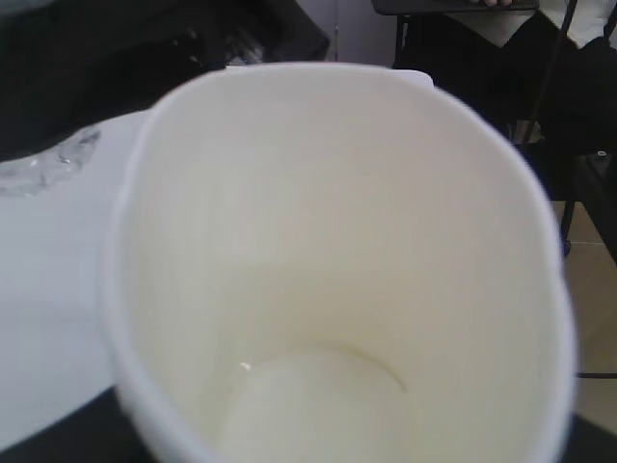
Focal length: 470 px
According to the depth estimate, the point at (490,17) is 104.0 centimeters from the camera.
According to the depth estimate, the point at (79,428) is 6.9 centimeters from the camera.
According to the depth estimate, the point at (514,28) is 102.6 centimeters from the camera.
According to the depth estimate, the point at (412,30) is 121.7 centimeters from the camera.
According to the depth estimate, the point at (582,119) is 106.2 centimeters from the camera.
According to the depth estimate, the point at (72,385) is 29.2 centimeters from the camera.
